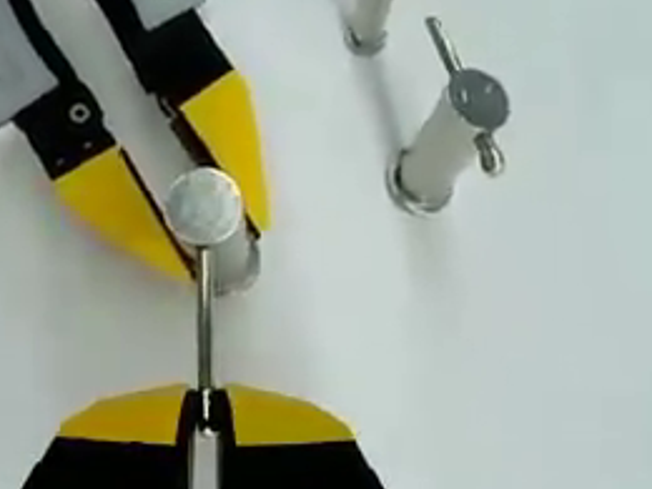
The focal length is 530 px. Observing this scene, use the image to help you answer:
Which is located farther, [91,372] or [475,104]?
[91,372]

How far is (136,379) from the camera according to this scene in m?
0.172

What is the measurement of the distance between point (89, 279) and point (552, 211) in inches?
7.13

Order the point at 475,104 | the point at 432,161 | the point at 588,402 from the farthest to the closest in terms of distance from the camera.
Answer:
the point at 588,402, the point at 432,161, the point at 475,104

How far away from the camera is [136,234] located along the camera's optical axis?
14.2cm

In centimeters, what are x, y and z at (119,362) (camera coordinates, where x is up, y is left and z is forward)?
(-4.3, 6.9, 17.3)

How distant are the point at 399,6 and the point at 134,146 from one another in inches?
5.20

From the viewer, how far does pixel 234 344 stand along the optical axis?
17.9cm

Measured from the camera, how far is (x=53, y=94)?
0.408 feet

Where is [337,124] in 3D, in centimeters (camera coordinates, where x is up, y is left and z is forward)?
(4.6, -0.5, 20.3)

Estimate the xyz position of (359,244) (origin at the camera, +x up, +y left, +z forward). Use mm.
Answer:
(0, -12, 192)

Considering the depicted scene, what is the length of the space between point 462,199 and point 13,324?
17.5 centimetres

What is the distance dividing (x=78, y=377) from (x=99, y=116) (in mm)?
95

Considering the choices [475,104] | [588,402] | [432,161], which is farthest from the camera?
[588,402]

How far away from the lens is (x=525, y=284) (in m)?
0.195

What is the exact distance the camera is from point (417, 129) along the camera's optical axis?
8.12 inches

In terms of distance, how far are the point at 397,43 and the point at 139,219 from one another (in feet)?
0.447

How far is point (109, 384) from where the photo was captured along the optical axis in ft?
0.559

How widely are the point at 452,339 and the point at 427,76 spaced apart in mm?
106

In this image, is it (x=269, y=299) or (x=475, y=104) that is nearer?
(x=475, y=104)

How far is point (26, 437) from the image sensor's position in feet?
0.529

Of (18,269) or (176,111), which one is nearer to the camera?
(176,111)

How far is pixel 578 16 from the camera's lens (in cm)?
23.3
